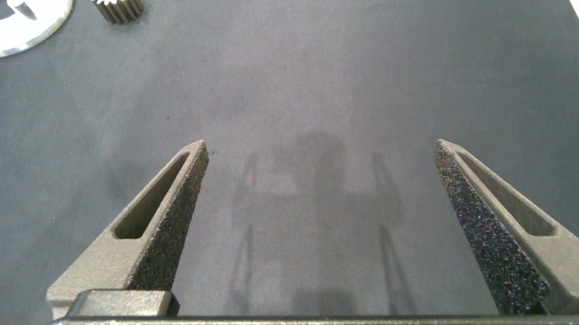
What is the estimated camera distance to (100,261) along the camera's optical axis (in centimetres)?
7.0

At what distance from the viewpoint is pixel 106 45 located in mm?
301

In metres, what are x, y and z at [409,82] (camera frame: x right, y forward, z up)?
(0.107, 0.270, 0.074)

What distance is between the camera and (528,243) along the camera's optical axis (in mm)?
73

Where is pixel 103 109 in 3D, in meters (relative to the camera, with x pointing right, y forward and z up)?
(-0.176, 0.270, 0.050)

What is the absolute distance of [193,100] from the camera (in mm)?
270

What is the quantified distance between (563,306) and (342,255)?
154 mm

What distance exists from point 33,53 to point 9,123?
83mm

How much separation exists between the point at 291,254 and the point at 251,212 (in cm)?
4.4

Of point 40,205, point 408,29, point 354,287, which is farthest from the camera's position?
point 408,29

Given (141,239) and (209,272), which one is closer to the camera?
(141,239)

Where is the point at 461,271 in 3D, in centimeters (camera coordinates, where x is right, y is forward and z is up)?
(11.9, 20.5, -7.7)

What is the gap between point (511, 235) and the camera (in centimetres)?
7.8

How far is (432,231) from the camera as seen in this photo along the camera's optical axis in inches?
8.54

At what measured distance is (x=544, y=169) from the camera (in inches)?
9.16

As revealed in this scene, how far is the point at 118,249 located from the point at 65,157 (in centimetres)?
23.8

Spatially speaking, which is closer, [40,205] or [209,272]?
[209,272]

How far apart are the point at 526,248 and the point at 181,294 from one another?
20.3 cm

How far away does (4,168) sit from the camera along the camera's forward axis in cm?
25.0

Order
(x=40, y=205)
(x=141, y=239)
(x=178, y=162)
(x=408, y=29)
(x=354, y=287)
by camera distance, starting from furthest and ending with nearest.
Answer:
1. (x=408, y=29)
2. (x=40, y=205)
3. (x=354, y=287)
4. (x=178, y=162)
5. (x=141, y=239)

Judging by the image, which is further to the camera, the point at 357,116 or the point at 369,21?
the point at 369,21

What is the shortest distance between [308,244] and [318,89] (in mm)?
139

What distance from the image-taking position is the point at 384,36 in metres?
0.29
